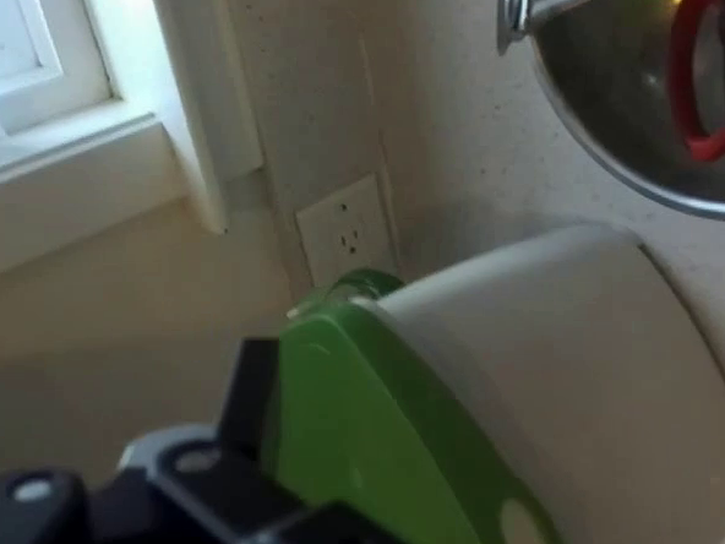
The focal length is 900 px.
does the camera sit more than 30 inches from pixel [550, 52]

Nope

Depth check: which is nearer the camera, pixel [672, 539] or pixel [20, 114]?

Pixel [672, 539] and pixel [20, 114] differ in depth, and the closer of them is pixel [672, 539].

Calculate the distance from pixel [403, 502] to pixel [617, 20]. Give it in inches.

The distance from pixel [403, 502] to pixel [617, 20] is 10.0 inches.

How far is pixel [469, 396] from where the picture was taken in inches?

From the lens, pixel [469, 396] is about 16.9 inches away.

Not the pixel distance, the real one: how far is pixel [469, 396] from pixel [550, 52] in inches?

The distance from pixel [469, 396] to pixel [550, 52] is 6.8 inches.

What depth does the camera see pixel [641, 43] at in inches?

Measured from the camera, pixel [641, 43] is 16.9 inches away.

